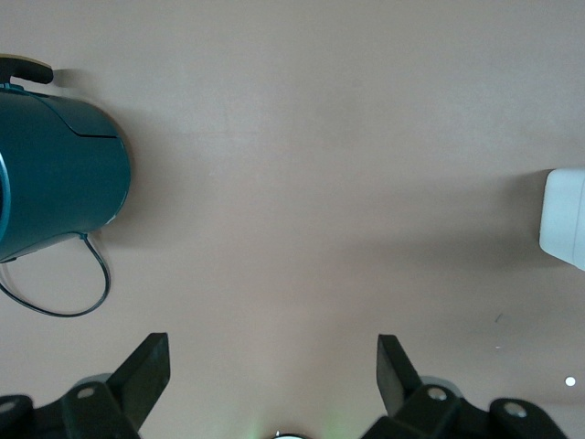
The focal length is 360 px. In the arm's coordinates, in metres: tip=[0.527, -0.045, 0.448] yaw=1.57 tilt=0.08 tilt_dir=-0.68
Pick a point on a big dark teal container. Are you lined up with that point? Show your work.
Big dark teal container: pixel (64, 157)
Where the gripper would land: (303, 219)
Error right in the image ≈ -0.296 m
Error up in the image ≈ 0.108 m
Image right, in the arm's axes = (cos(yaw), sin(yaw)) = (cos(1.57), sin(1.57)) = (0.001, 1.000)
Image up, in the arm's axes = (-sin(yaw), cos(yaw)) = (-1.000, 0.001)
Move = error right · image right + error up · image up = -0.296 · (0.001, 1.000) + 0.108 · (-1.000, 0.001) = (-0.108, -0.296) m
New position = tip + move = (0.527, -0.045) + (-0.108, -0.296) = (0.419, -0.341) m
Length of the move = √((-0.108)² + (-0.296)²) = 0.315 m
Lined up (within 0.02 m)? 0.315 ≥ 0.02, so no
